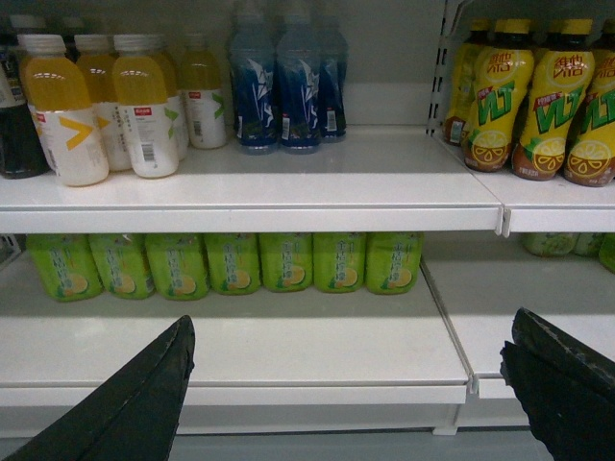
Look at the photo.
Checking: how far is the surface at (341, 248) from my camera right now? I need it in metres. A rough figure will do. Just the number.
0.68
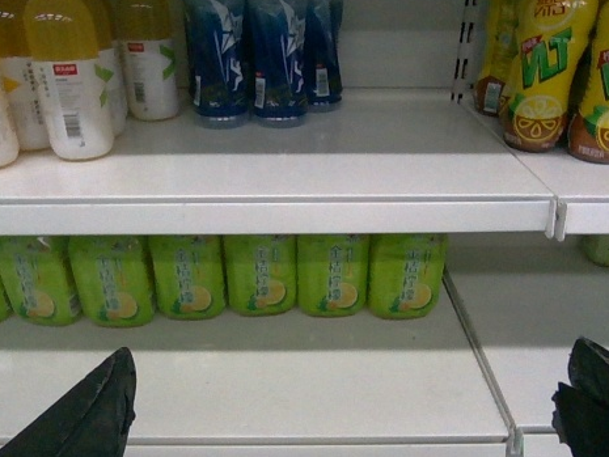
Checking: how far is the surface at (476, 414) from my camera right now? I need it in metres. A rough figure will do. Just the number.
0.60
